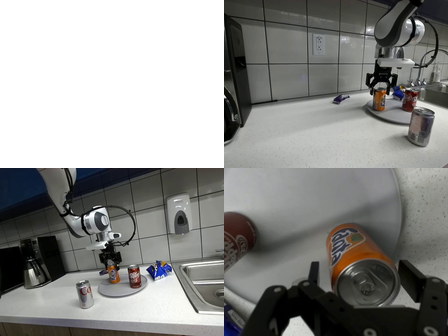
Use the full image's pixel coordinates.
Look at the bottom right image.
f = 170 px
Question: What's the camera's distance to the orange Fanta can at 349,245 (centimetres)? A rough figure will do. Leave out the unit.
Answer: 15

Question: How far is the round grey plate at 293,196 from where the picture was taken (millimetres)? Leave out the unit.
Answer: 204

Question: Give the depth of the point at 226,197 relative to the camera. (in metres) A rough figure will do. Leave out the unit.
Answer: 0.20

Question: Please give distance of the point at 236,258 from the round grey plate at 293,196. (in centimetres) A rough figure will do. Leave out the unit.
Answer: 10

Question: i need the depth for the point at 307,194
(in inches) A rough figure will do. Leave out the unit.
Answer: 8

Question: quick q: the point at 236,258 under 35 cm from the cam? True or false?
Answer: True.

